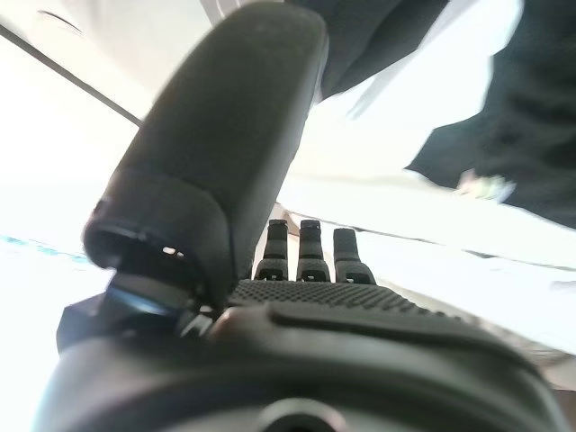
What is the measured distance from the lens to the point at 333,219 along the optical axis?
3.319ft

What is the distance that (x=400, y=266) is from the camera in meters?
1.075

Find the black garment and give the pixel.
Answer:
[540, 136]

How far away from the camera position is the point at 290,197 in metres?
1.012
